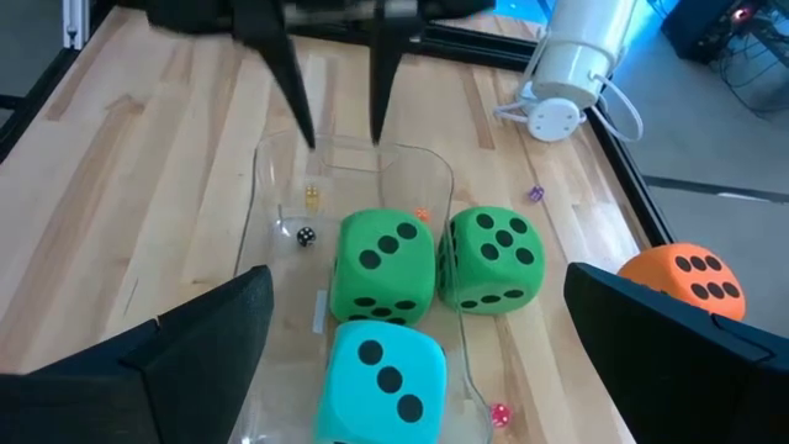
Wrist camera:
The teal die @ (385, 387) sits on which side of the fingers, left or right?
left
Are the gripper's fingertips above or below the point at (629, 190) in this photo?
below
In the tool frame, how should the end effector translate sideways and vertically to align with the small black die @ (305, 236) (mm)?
left: 95; down: 94
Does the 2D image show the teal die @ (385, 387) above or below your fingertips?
below
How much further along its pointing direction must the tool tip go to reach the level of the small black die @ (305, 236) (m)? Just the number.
0.265
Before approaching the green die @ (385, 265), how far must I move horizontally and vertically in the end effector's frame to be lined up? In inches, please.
left: 0.6; down: 3.3
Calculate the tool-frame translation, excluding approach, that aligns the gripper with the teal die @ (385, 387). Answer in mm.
left: 15; down: 135
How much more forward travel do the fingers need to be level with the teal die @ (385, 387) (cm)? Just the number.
10.8
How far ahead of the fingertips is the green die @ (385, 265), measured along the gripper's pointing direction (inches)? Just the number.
7.2
